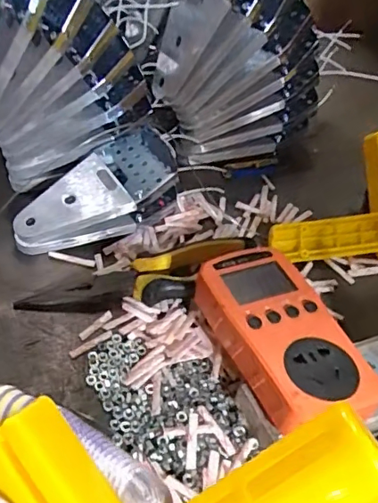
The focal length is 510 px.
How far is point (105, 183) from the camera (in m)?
0.40
